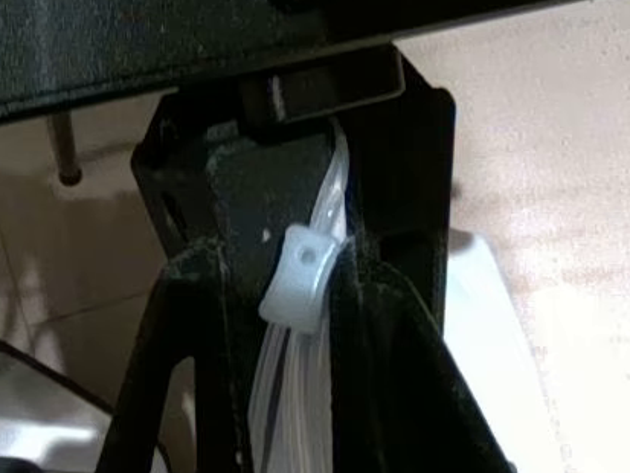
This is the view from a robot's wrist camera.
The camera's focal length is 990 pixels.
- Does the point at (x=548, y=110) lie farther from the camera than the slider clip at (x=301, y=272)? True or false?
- true
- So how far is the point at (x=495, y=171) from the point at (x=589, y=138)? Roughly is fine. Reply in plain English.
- About 0.03 m, straight-line.
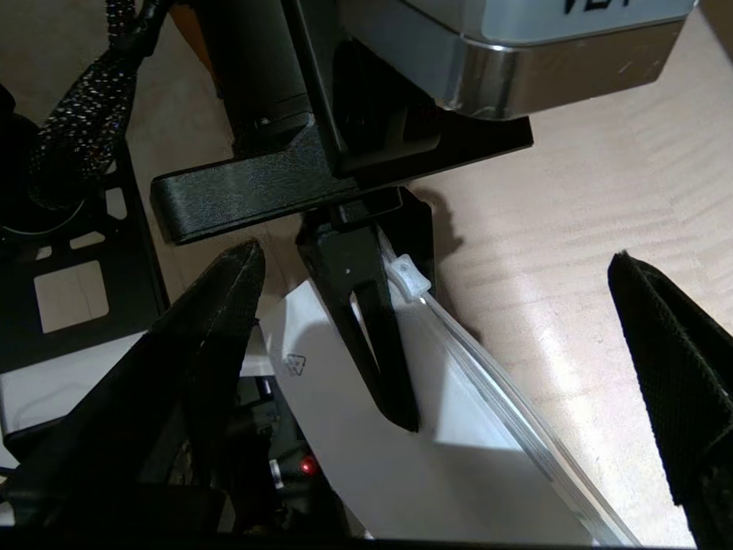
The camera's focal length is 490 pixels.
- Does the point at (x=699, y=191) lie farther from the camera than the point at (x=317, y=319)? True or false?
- true
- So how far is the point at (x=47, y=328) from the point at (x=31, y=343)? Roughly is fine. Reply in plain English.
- About 0.02 m, straight-line.
